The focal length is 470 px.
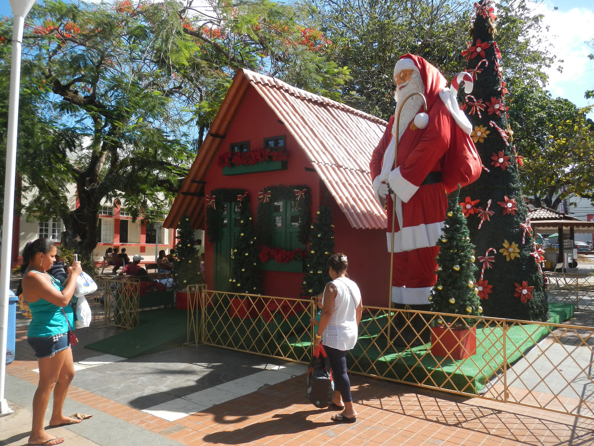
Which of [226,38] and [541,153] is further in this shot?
[541,153]

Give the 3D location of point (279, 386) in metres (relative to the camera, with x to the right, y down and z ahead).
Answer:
(-0.25, 2.29, 6.54)

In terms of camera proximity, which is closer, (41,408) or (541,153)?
(41,408)

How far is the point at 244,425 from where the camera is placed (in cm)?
523

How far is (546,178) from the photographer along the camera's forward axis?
70.6 ft

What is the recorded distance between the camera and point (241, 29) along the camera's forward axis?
640 inches

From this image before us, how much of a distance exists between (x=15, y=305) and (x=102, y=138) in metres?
9.66

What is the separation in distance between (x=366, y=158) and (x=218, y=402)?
23.2ft

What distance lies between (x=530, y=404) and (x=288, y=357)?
375 centimetres

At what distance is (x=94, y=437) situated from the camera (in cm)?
488

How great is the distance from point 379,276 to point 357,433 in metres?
6.13

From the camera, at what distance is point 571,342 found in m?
9.41

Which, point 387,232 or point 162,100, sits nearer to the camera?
point 387,232

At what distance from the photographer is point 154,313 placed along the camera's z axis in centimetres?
1152

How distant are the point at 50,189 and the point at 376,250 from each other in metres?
13.6

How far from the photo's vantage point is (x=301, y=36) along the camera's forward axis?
19641 millimetres

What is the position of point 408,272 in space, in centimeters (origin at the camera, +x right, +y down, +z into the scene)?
(183, 81, 768)

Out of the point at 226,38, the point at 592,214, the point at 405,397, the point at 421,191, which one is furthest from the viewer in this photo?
the point at 592,214

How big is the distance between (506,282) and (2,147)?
12.8 m

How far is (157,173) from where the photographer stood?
16781 millimetres

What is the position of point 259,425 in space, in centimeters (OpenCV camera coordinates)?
(-42, 227, 521)

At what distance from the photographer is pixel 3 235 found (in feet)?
17.5

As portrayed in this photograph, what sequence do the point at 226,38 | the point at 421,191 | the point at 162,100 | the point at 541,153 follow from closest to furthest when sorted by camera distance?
the point at 421,191, the point at 162,100, the point at 226,38, the point at 541,153
